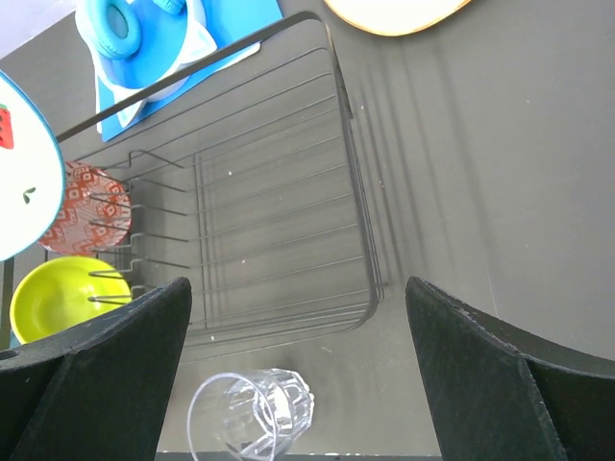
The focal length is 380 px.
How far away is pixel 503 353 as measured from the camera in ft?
0.256

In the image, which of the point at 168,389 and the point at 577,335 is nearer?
the point at 168,389

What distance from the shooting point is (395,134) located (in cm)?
36.5

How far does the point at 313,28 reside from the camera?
1.405 ft

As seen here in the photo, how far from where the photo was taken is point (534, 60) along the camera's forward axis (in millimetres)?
323

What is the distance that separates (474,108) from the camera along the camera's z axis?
33.8cm

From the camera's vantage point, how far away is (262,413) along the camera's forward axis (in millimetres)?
346

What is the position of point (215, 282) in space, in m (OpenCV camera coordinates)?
(-0.103, 0.055, 0.423)

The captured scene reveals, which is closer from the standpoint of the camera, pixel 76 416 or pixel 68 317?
pixel 76 416

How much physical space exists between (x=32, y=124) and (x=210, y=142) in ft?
0.703

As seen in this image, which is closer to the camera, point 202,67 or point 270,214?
point 202,67

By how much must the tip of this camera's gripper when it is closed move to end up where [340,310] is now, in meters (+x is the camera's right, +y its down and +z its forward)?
(0.035, 0.053, 0.209)

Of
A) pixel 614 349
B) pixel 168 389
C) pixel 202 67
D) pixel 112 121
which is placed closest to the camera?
pixel 168 389

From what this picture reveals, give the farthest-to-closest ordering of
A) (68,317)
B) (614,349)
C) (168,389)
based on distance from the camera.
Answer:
(68,317) → (614,349) → (168,389)

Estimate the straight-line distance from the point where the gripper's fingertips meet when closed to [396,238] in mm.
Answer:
217

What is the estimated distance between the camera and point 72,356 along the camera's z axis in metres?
0.073

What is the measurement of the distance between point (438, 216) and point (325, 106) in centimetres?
17.1

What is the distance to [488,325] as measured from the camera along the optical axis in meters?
0.096

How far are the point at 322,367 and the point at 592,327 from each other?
22.0cm

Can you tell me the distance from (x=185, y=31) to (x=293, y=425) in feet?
1.660

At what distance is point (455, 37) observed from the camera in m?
0.357

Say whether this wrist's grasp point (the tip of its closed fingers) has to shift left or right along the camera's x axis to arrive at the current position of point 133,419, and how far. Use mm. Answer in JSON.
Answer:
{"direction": "left", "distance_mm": 42}

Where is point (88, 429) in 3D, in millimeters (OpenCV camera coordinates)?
(-46, 41, 78)

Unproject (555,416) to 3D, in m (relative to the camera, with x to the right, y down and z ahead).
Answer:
(0.041, 0.030, 0.062)

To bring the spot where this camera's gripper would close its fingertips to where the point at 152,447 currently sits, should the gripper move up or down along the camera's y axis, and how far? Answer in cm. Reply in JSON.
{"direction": "down", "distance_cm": 4.3}

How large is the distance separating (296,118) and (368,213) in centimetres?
14.1

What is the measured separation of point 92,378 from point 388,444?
306 millimetres
